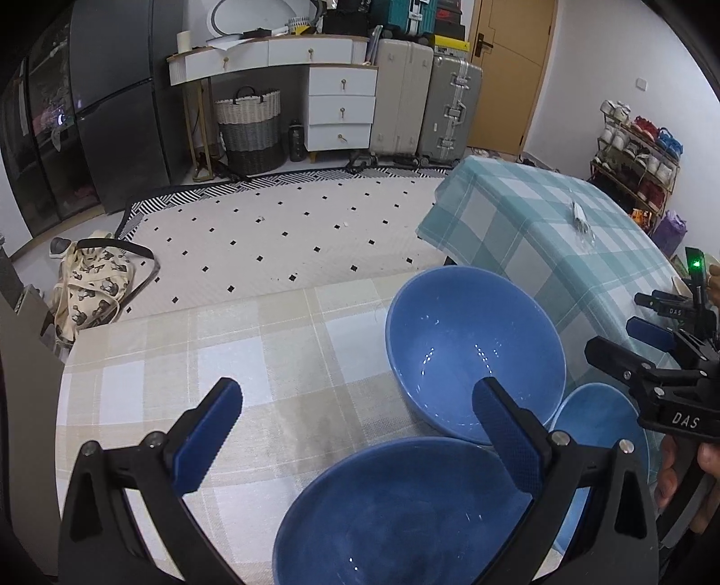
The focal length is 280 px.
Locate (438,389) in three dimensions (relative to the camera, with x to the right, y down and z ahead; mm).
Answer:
(76, 86, 244)

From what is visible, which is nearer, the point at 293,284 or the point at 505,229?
the point at 505,229

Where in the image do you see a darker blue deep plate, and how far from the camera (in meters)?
[396,517], 0.161 meters

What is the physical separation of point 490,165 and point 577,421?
0.51 meters

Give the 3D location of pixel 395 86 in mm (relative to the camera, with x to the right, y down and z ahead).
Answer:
(195, -1098, 1110)

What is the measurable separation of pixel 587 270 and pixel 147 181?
1.70 metres

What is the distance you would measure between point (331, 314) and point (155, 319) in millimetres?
231

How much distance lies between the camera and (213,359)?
0.26m

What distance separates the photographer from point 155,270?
2.618 ft

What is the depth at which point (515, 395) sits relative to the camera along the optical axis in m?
0.22

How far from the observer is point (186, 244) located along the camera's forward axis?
0.90m

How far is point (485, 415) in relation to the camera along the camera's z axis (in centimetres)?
9.4

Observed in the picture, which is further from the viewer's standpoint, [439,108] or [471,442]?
[439,108]

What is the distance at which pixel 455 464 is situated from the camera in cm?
15.3

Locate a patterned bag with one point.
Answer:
(91, 278)

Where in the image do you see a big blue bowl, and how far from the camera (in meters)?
(472,351), 0.266 meters

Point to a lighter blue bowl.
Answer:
[593,413]

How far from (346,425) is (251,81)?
1738 mm

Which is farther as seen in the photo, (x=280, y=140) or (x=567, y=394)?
(x=280, y=140)

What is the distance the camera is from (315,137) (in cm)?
125.9

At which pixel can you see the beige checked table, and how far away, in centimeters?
(188, 361), 25.7 centimeters

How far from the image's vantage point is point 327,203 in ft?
3.69
